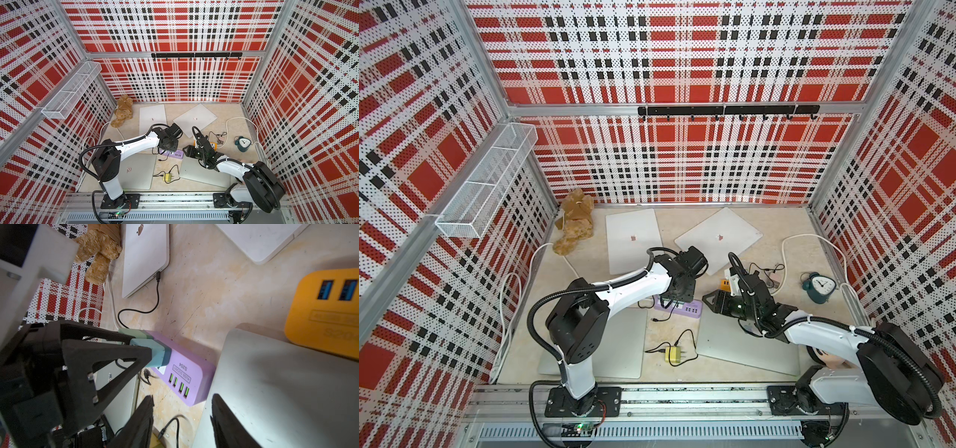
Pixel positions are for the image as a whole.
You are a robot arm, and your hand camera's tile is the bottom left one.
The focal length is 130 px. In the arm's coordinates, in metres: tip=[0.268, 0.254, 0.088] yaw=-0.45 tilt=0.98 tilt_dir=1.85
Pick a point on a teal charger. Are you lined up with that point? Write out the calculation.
Teal charger: at (153, 350)
Where the gripper would land if it went straight down: (223, 392)
Gap right in the image ≈ -0.068 m
Gap up in the image ≈ 0.044 m
Image right, in the arm's axes = (cos(yaw), sin(yaw)) = (cos(-0.45), sin(-0.45)) = (0.900, -0.435)
Image up, in the arm's axes = (-sin(yaw), cos(yaw)) = (0.435, 0.900)
Move = gap right × image right + gap up × image up = -0.068 × (0.900, -0.435) + 0.044 × (0.435, 0.900) = (-0.042, 0.069) m
Goal = tip + move = (0.268, 0.254) + (-0.042, 0.069) = (0.226, 0.323) m
Length of the move = √((-0.042)² + 0.069²) = 0.081 m
Lined up (within 0.02 m)? 0.081 ≥ 0.02, so no
